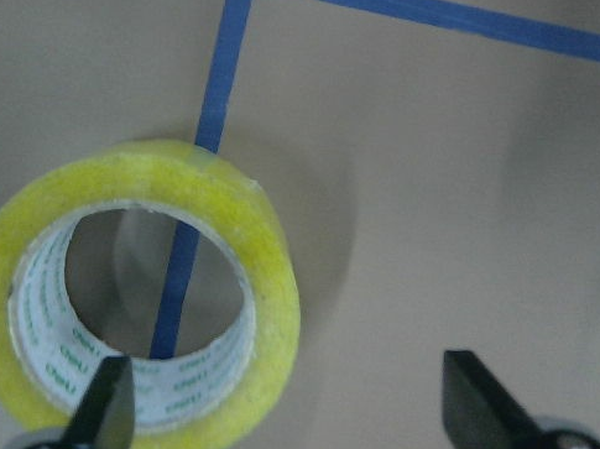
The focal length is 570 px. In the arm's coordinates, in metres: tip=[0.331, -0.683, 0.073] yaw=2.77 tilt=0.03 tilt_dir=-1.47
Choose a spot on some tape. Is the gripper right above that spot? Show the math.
Tape: pixel (203, 398)
Spot straight below the gripper: (281, 337)
Offset right in the picture ≈ -0.027 m
Offset up in the picture ≈ -0.024 m
Picture right, in the arm's axes = (cos(yaw), sin(yaw)) = (cos(2.77), sin(2.77)) = (-0.932, 0.363)
Picture up, in the arm's axes = (-sin(yaw), cos(yaw)) = (-0.363, -0.932)
Move = offset right × picture right + offset up × picture up = -0.027 × (-0.932, 0.363) + (-0.024) × (-0.363, -0.932) = (0.034, 0.013) m
Goal = tip + move = (0.331, -0.683) + (0.034, 0.013) = (0.365, -0.670) m
Distance to move = √(0.034² + 0.013²) = 0.036 m
Lined up (within 0.02 m)? 0.036 ≥ 0.02, so no
